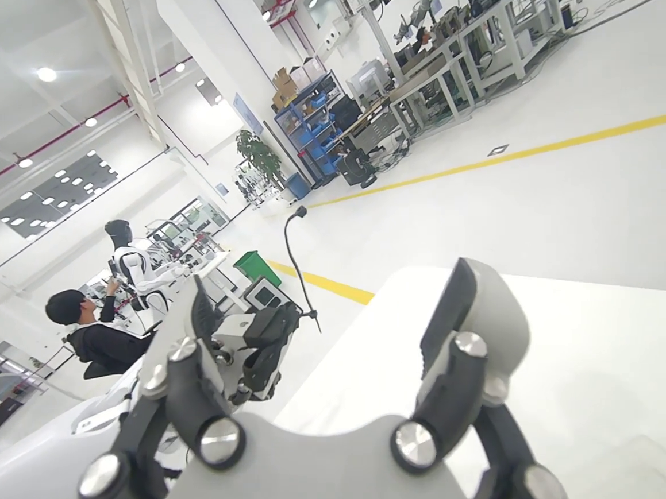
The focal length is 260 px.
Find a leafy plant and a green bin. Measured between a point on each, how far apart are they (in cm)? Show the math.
Leafy plant: at (250, 147), depth ≈ 522.7 cm
Green bin: at (250, 265), depth ≈ 257.6 cm
Difference across the image ≈ 248.1 cm
Depth difference = 522.7 - 257.6 = 265.1 cm
Distance = √(difference across the image² + depth difference²) = √(248.1² + 265.1²) = 363.1 cm
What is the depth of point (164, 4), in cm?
400.8
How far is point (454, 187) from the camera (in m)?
2.058
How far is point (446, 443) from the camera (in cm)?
5.9
